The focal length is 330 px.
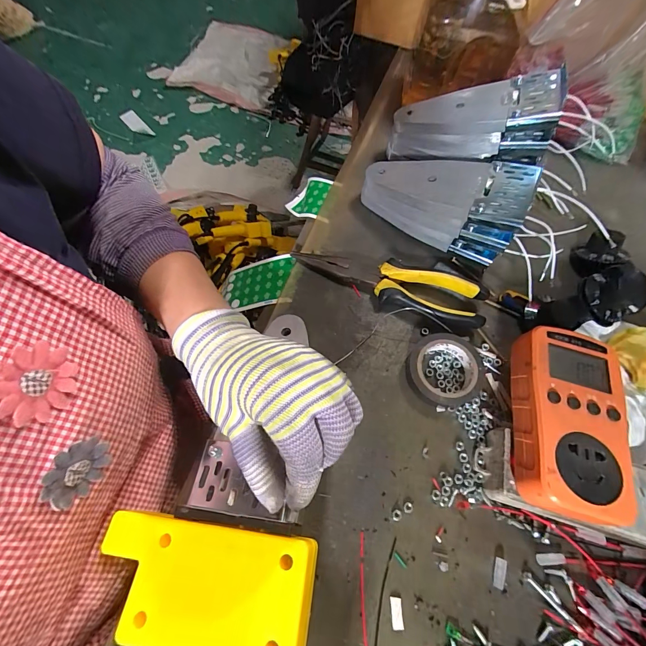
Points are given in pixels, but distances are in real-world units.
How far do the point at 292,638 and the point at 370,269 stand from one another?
27.7 centimetres

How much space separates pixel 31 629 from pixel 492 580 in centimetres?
28.6

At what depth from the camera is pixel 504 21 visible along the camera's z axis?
38.3 cm

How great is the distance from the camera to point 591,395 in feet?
0.751

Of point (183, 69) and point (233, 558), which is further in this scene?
point (183, 69)

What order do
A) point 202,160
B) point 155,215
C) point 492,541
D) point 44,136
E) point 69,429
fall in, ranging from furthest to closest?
1. point 202,160
2. point 155,215
3. point 492,541
4. point 44,136
5. point 69,429

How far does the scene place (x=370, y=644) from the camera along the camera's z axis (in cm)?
21.7

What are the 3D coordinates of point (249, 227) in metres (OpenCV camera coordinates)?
(-0.216, -0.281, 0.956)

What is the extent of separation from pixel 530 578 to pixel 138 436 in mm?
299

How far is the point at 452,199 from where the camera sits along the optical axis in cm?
29.8

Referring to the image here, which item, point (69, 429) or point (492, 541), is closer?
point (69, 429)

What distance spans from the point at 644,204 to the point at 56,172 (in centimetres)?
60.3

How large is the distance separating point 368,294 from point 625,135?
0.409 meters

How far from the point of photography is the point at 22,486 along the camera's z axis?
6.31 inches

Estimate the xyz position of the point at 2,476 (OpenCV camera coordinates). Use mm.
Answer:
(-151, 72, 153)

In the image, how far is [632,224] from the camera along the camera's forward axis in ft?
1.274

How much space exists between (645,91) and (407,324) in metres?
0.449

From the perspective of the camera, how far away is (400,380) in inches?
11.55

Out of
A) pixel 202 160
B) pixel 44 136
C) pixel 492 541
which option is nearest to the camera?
pixel 44 136

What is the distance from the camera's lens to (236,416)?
0.665 ft

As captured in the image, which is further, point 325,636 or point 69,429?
point 325,636

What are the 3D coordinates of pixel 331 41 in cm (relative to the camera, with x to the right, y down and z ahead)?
(1.6, -51.8, 59.9)

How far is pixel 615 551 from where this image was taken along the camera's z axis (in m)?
0.246
